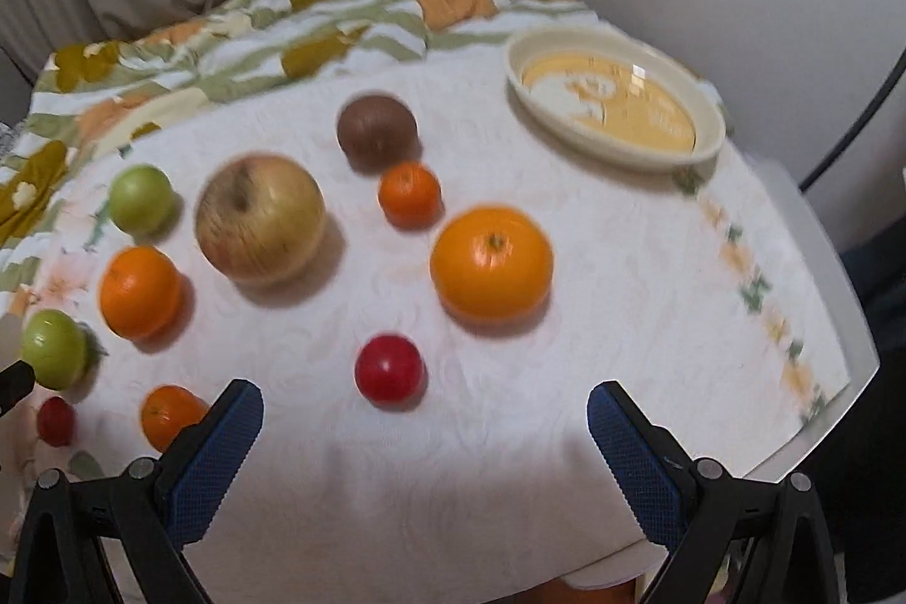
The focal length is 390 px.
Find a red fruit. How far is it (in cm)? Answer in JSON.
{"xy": [388, 364], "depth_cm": 16.5}
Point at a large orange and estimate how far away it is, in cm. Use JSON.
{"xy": [493, 259], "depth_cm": 16.4}
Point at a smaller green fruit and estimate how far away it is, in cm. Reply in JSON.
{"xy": [140, 199], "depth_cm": 20.8}
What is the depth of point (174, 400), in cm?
15.5
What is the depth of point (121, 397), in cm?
17.8
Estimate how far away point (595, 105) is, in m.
0.281
